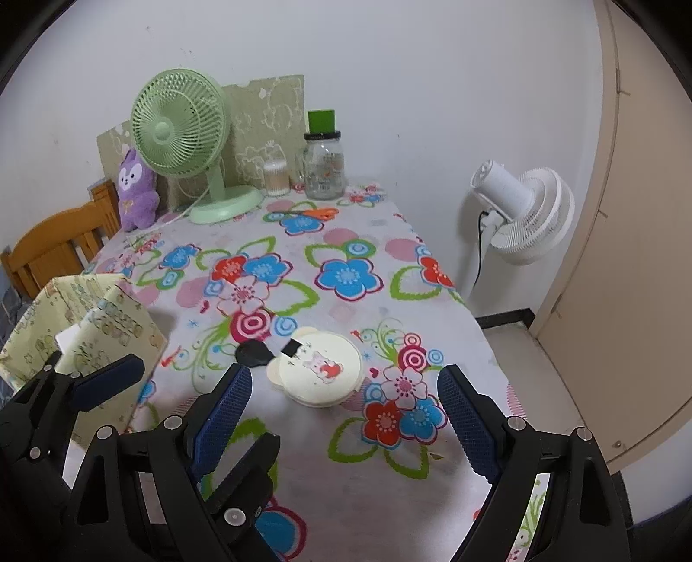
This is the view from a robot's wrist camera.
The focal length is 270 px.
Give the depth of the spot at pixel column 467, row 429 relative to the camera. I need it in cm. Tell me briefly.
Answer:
Roughly 7.8 centimetres from the viewpoint.
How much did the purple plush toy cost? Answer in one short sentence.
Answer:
I can't tell its price from the photo.
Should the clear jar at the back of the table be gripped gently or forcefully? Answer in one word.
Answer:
Gently
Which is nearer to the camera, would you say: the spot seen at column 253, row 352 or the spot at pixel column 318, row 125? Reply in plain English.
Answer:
The spot seen at column 253, row 352, by the look of it.
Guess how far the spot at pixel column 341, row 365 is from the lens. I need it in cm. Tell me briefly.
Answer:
21.8 centimetres from the camera.
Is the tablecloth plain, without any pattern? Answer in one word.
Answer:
No
